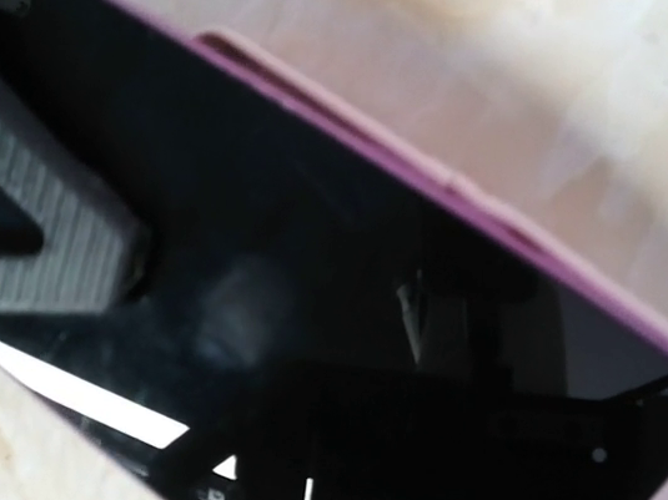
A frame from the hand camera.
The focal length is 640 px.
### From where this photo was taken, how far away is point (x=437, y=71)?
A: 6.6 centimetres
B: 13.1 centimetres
B

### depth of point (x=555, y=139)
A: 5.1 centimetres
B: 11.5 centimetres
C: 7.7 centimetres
B

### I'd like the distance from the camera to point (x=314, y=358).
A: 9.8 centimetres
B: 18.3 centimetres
A

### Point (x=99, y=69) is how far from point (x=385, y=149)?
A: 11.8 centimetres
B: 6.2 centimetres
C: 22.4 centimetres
B

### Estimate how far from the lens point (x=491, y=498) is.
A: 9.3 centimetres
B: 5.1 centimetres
A

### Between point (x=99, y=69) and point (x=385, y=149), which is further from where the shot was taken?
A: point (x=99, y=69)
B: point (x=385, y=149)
B

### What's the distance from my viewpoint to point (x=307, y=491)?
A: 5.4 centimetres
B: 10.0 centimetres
B

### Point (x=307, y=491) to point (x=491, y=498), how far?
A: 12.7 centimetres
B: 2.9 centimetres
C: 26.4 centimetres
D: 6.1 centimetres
B

